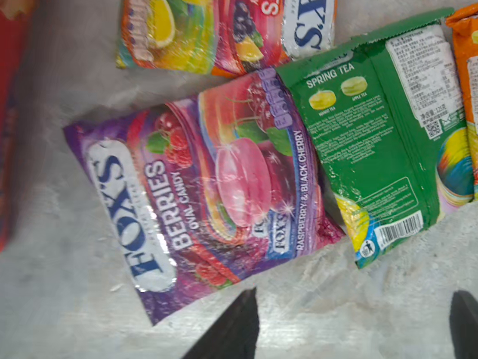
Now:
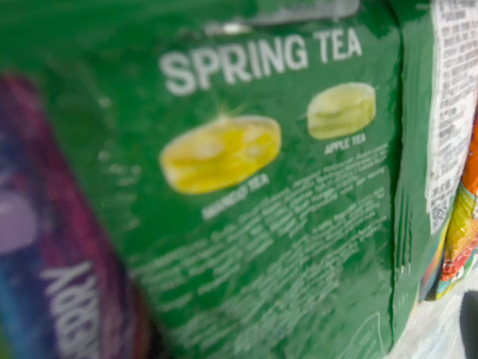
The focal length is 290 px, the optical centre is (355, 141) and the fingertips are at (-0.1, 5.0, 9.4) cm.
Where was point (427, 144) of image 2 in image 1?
[404, 94]
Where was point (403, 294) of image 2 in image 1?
[423, 171]
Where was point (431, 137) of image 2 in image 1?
[406, 90]
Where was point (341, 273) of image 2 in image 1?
[374, 148]
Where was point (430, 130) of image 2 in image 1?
[404, 87]
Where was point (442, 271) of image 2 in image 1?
[475, 177]
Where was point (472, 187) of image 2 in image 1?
[470, 118]
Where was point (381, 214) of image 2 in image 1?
[389, 125]
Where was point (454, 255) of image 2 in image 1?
[477, 164]
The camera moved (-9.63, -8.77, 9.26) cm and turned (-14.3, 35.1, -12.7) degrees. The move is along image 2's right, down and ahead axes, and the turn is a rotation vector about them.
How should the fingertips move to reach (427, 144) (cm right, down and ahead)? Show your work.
Same point in image 1: (404, 94)
Lens distortion: small
With the camera's turn undone = (404, 94) rotated by (14.3, -35.1, 12.7) degrees = (235, -2)
Shift in x = 235 − 427 = -192 px
Pixels from centre = 235 − 355 = -120 px
Depth = (focal length × move right − pixels from centre × move ahead) / shift = (290 × (-9.63) − (-120) × 9.26) / (-192) = (-2792.7 − (-1111.2)) / (-192) = -1681.5 / (-192) = 8.8 cm
Right of the camera = (x − centre x) × depth / focal length = (427 − 355) × 8.8 / 290 = 2.2 cm
Down from the camera = (y − centre y) × depth / focal length = (144 − 141) × 8.8 / 290 = 0.1 cm
Offset = (right, down, depth) − fingertips = (2.2, 0.1, 8.8) − (-0.1, 5.0, 9.4) = (2.3, -4.9, -0.6) cm
Would closing now pinch that exact spot? no
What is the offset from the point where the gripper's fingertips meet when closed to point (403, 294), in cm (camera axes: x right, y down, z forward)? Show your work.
Same point in image 1: (423, 171)
Lens distortion: small
With the camera's turn undone = (423, 171) rotated by (14.3, -35.1, 12.7) degrees = (239, 90)
Shift in y = 90 − 294 = -204 px
Pixels from centre = 90 − 141 = -51 px
Depth = (focal length × move down − pixels from centre × move ahead) / shift = (290 × (-8.77) − (-51) × 9.26) / (-204) = (-2543.3 − (-472.26)) / (-204) = -2071.04 / (-204) = 10.2 cm
Right of the camera ≈ 1.7 cm
Down from the camera ≈ 5.0 cm
Offset = (right, down, depth) − fingertips = (1.7, 5.0, 10.2) − (-0.1, 5.0, 9.4) = (1.8, 0.0, 0.8) cm
Would closing now pinch that exact spot? maybe
